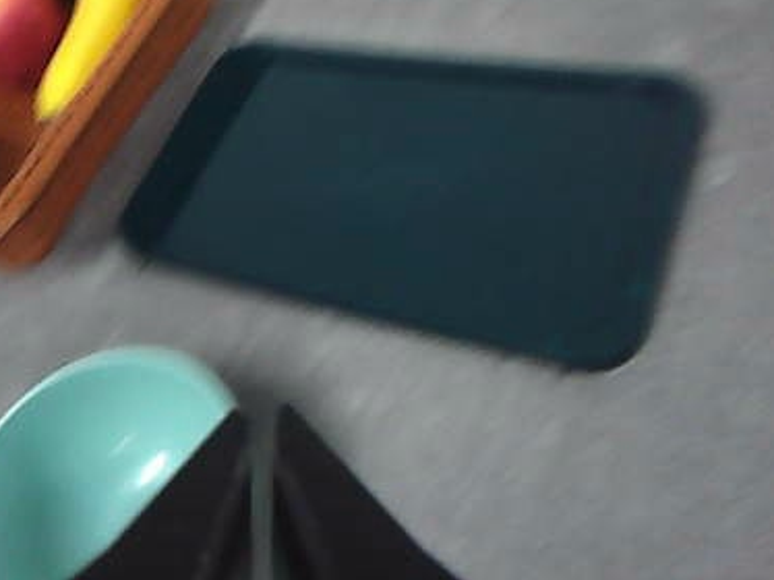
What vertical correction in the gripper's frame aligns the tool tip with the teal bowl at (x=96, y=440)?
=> down by 16.6 cm
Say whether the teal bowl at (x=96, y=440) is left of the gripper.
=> yes
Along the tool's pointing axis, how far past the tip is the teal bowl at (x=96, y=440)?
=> 23.9 cm
